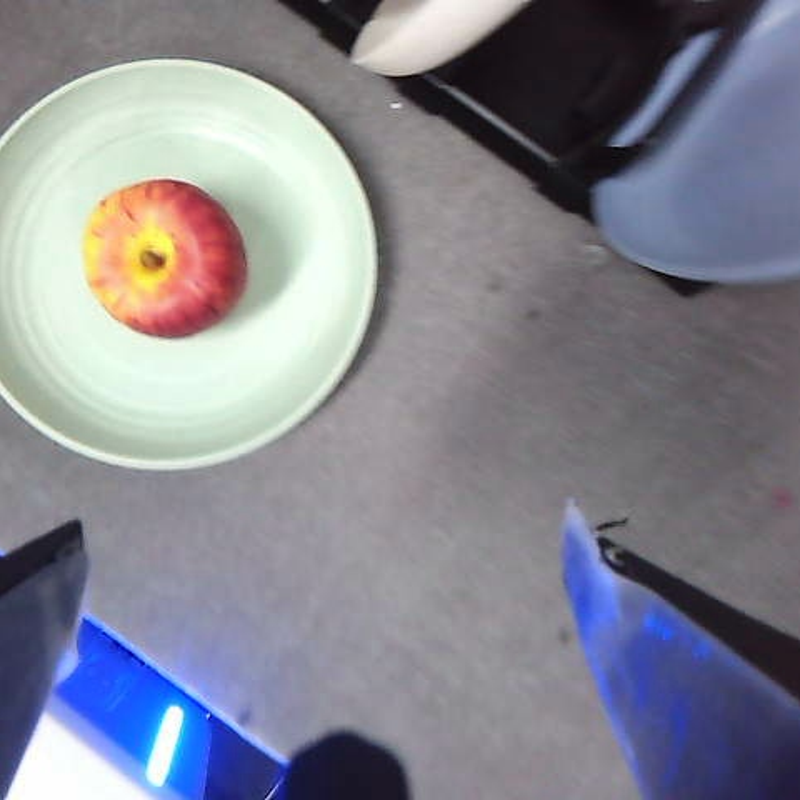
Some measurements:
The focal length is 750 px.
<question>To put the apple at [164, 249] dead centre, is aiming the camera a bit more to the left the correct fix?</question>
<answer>Yes</answer>
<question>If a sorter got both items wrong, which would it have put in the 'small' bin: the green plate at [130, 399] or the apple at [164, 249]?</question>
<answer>The green plate</answer>
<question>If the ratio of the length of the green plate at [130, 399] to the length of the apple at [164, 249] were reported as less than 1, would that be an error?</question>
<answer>Yes</answer>
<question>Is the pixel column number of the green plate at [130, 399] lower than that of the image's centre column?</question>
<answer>Yes</answer>
